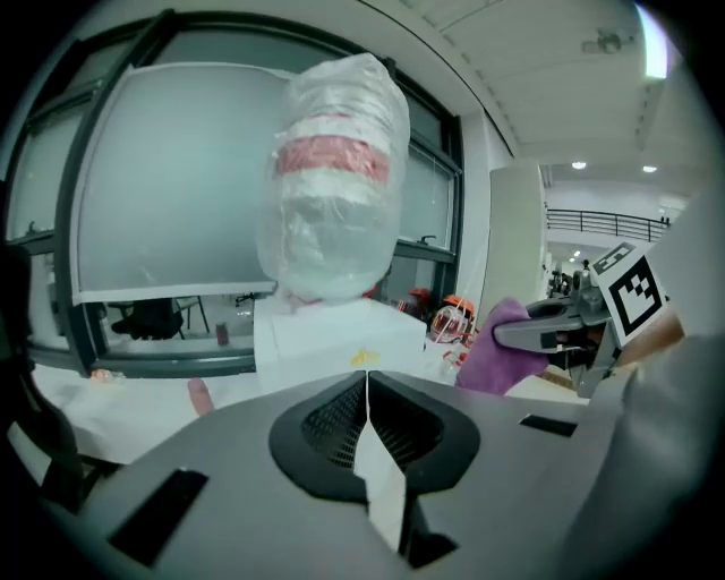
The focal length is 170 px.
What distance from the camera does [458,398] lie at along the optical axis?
0.07 meters

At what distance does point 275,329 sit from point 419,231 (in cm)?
121.9

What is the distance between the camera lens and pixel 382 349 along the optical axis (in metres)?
0.26

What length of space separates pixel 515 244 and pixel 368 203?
4.482 ft

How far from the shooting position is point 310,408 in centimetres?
6.3

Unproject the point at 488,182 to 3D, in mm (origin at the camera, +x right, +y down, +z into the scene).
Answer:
(1038, -886, 1100)

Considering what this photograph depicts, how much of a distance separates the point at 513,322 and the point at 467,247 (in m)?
1.43

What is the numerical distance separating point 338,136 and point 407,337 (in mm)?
335

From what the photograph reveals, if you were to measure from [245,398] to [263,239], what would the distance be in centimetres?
67.8

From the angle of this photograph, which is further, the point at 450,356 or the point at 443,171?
the point at 443,171

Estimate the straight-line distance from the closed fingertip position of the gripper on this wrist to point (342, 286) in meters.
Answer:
0.17

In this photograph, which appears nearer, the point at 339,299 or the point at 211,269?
the point at 339,299

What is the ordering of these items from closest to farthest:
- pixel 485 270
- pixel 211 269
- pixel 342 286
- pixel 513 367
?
1. pixel 513 367
2. pixel 342 286
3. pixel 211 269
4. pixel 485 270

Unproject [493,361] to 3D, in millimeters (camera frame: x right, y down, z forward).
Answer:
(160, 90, 173)

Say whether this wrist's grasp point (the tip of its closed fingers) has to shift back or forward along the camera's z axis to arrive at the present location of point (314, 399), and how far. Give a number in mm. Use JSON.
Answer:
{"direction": "back", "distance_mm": 39}

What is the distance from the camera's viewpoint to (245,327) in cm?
97.3

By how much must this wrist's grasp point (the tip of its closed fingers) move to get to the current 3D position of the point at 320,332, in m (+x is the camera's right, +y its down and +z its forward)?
(-0.068, 0.006, 0.115)

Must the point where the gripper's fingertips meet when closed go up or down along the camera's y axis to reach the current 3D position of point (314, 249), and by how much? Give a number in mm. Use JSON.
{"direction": "up", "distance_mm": 106}

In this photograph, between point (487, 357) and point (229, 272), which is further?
point (229, 272)

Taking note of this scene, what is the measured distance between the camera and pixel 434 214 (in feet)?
4.16

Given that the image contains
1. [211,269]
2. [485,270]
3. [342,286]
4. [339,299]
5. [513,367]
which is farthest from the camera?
[485,270]

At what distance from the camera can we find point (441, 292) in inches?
59.79

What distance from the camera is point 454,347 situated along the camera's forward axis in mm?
1152

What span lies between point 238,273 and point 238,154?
0.55 metres

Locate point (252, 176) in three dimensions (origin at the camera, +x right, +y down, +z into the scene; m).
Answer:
(-0.504, -0.510, 0.606)

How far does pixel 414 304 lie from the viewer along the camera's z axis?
159.2 centimetres

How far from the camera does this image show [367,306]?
0.34m
